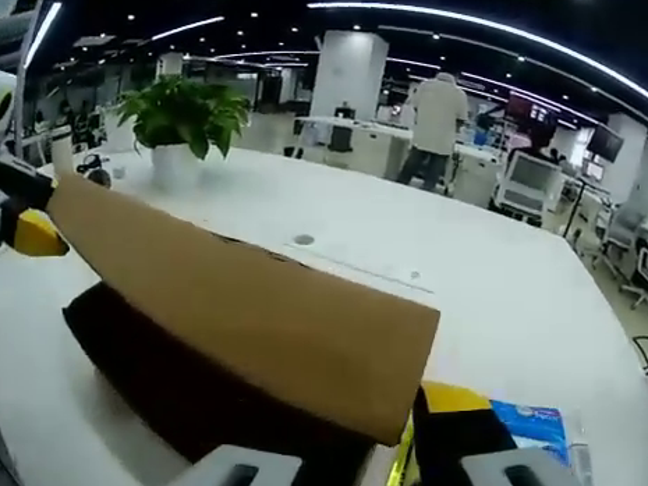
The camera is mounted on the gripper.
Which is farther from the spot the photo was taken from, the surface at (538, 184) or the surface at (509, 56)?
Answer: The surface at (509, 56)
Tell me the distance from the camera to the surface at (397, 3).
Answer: 2.79 metres
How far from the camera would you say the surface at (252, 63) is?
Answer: 5.51 metres
